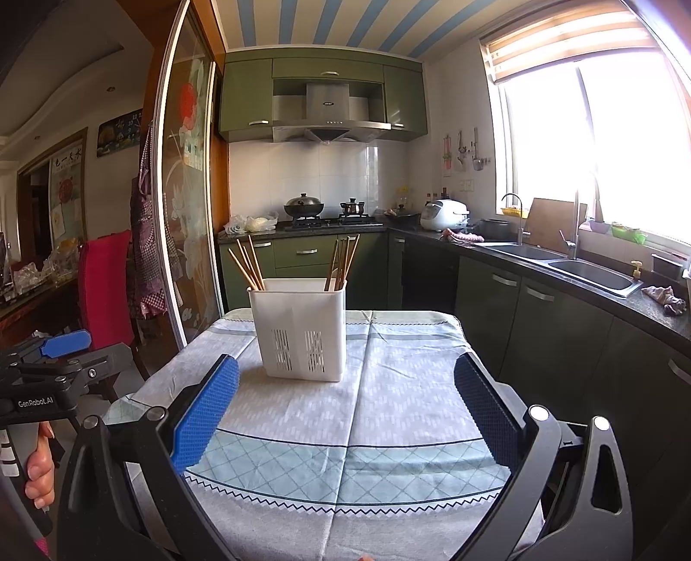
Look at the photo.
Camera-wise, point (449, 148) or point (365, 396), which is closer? point (365, 396)
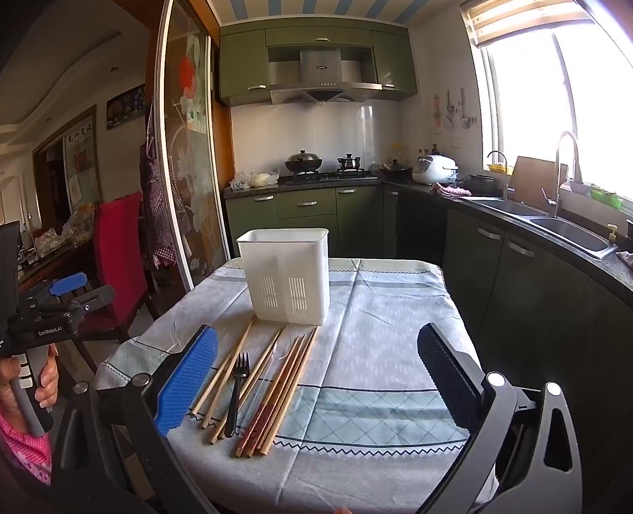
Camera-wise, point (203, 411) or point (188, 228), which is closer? point (203, 411)
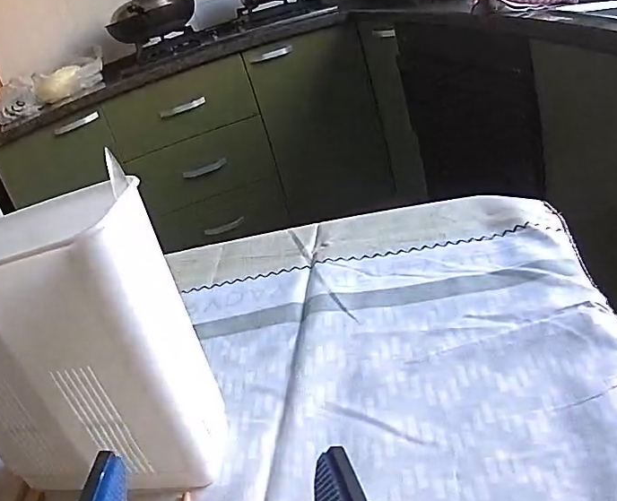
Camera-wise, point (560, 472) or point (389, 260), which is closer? point (560, 472)
